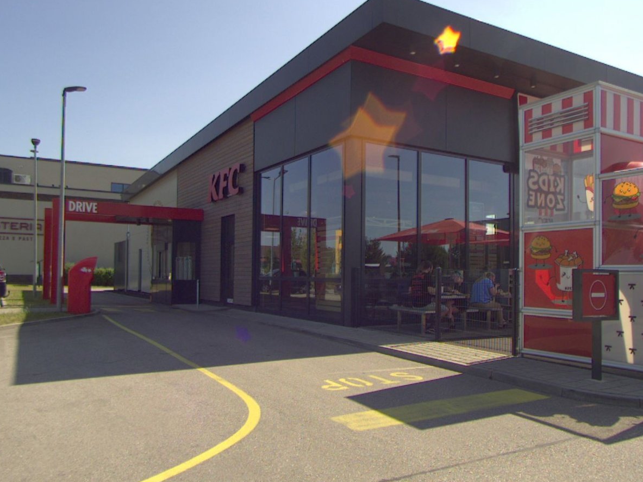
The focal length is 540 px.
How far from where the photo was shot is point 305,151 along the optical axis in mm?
13623

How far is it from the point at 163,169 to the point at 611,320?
20.8 metres

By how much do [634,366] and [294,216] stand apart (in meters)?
16.2

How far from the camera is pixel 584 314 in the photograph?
21.4 feet

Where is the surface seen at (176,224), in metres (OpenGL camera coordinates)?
(-5.40, 0.58, -19.67)

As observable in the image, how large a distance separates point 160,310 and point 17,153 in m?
33.5

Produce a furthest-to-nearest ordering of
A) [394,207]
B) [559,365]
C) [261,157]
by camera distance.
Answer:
[394,207], [261,157], [559,365]

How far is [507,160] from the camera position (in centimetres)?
1476

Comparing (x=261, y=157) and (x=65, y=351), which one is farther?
(x=261, y=157)

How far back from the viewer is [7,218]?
37.4 metres

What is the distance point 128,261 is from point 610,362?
28.0m

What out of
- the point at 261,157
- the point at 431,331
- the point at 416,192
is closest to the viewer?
the point at 431,331

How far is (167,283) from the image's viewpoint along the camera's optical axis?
63.7 ft

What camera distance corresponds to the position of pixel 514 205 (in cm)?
831

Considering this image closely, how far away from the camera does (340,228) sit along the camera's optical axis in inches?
478

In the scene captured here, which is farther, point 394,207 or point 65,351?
point 394,207

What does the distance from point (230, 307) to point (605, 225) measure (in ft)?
35.2

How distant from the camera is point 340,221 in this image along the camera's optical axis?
40.0ft

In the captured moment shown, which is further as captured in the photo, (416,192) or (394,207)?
(394,207)

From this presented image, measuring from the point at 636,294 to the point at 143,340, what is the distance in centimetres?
751

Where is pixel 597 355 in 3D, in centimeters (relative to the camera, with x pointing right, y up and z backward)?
(370, -148, -735)

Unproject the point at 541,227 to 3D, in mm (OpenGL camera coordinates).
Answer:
(3229, 185, -8072)

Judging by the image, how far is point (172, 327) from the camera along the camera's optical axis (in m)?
11.0
